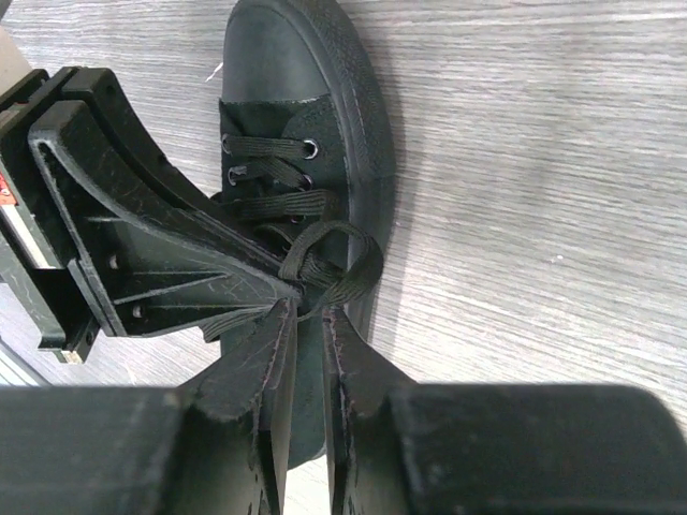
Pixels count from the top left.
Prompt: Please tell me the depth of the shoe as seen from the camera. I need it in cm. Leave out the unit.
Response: 20.7

